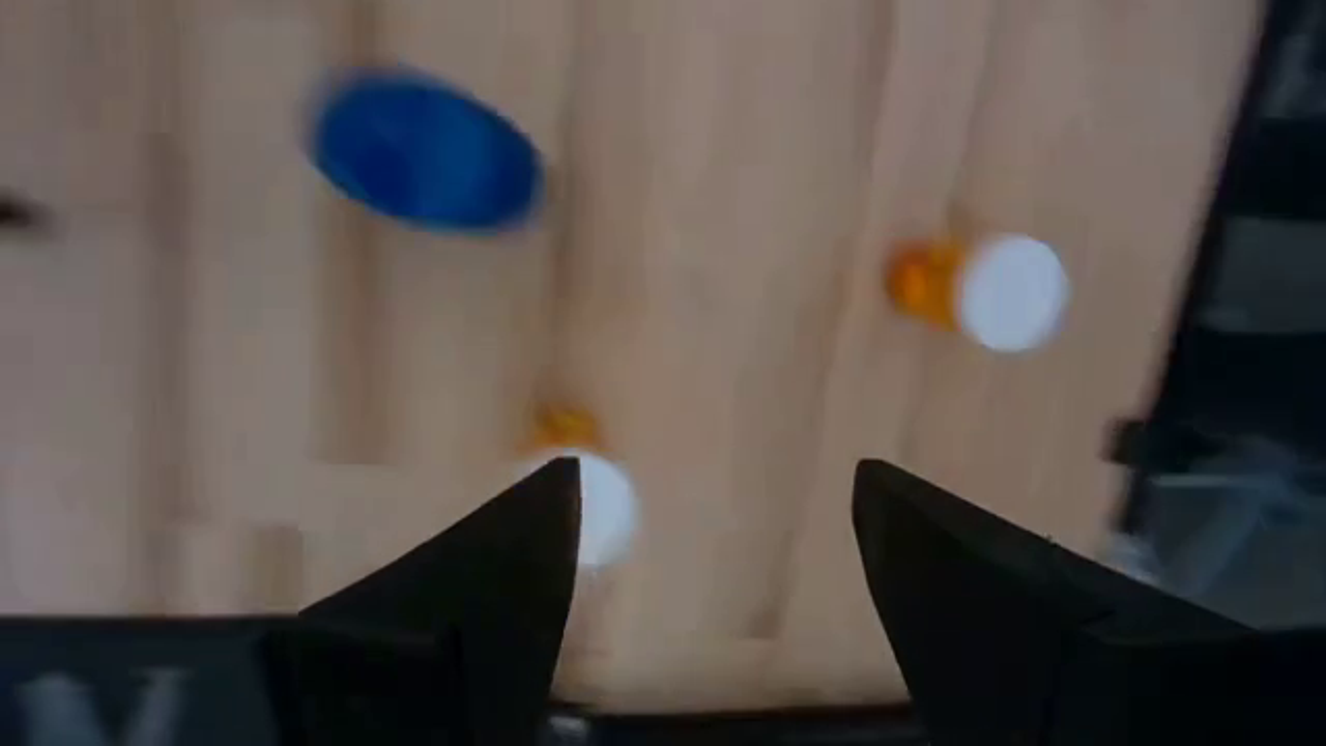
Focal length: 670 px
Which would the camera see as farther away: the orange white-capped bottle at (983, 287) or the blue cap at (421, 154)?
The orange white-capped bottle
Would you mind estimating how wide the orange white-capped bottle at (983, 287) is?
1.5 in
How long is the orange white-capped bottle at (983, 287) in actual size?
3.1 in
